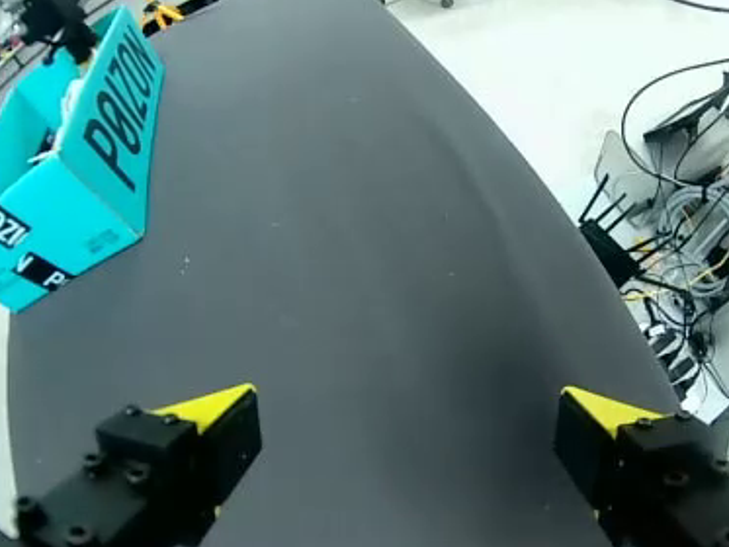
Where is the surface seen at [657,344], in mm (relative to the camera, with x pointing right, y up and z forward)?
(678, -179, 777)

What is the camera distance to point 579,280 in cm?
30.6

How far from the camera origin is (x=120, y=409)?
34.1 centimetres

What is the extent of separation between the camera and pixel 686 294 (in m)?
0.799

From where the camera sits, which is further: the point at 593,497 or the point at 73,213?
the point at 73,213

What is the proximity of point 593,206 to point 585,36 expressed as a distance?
1199 millimetres

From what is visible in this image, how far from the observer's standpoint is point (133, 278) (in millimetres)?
409

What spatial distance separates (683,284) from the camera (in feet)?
2.664

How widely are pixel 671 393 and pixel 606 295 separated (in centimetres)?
10.0

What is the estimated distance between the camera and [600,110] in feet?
4.330

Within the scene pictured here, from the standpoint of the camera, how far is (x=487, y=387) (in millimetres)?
288

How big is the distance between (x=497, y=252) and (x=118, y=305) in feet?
1.293

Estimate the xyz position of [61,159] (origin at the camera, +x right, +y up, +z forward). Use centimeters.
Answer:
(-29.1, 10.1, 30.2)

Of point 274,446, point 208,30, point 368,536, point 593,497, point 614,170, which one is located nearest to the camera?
point 593,497

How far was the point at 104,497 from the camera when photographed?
0.183ft

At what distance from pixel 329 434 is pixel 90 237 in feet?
1.120

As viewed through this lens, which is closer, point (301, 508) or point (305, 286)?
point (301, 508)

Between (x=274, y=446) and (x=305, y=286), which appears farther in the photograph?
(x=305, y=286)

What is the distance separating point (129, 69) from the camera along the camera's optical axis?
479mm

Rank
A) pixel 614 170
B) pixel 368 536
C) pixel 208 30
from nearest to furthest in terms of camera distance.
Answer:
pixel 368 536 < pixel 208 30 < pixel 614 170

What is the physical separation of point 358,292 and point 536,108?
54.31 inches

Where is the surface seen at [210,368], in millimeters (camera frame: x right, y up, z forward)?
(-138, -85, 342)

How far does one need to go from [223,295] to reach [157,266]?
0.103 metres
